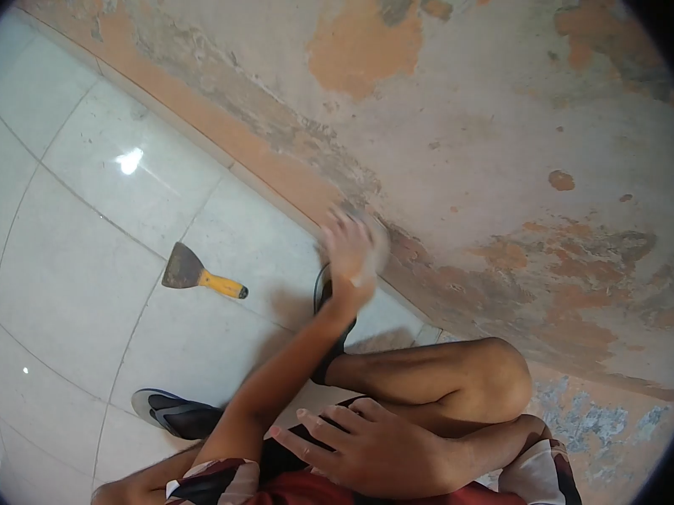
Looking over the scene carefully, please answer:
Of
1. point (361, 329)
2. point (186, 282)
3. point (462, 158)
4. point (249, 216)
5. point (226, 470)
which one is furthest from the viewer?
point (361, 329)

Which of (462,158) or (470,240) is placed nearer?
(462,158)

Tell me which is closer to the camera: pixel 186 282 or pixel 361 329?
pixel 186 282

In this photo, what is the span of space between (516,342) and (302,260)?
1.738ft

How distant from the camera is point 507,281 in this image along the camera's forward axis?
0.280 meters

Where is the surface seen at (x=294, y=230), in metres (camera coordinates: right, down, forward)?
(-0.094, -0.049, 0.574)

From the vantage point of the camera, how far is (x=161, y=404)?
400 mm

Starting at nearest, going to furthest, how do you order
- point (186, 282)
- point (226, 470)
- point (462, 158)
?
point (462, 158) < point (226, 470) < point (186, 282)

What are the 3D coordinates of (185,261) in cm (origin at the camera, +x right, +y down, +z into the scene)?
(-30.1, 1.6, 45.2)

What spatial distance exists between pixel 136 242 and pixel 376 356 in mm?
529

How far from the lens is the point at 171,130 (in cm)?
39.4

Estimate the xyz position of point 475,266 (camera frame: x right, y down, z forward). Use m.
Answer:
(0.182, 0.018, 0.305)

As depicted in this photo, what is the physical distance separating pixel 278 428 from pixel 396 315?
2.026 ft

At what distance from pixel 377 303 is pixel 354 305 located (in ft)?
1.064

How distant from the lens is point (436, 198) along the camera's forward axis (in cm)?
23.4

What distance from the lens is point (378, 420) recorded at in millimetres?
211

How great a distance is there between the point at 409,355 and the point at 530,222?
0.326m

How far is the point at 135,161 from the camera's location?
36.4cm

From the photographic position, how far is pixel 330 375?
0.535 m

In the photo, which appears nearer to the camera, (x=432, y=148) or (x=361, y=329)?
(x=432, y=148)

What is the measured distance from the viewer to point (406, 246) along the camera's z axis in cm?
37.4

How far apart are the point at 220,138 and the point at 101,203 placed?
282mm

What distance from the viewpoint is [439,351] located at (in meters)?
0.381
